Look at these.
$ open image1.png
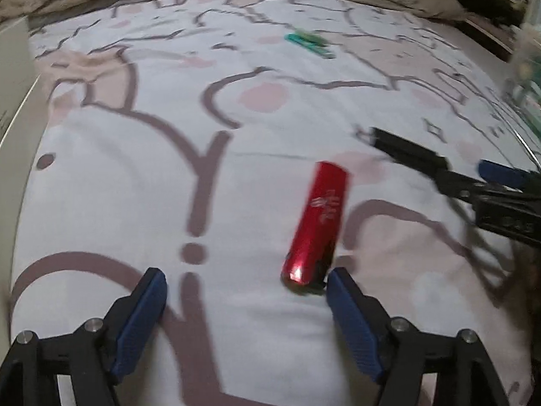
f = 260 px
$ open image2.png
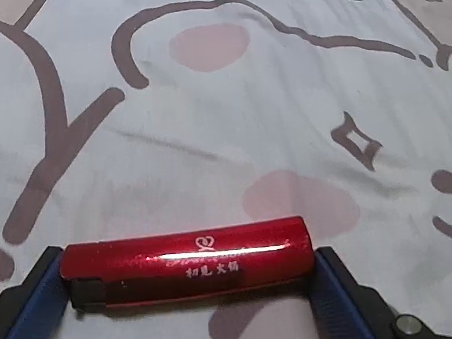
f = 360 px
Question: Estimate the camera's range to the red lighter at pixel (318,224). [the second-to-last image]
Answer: That's 5 in.

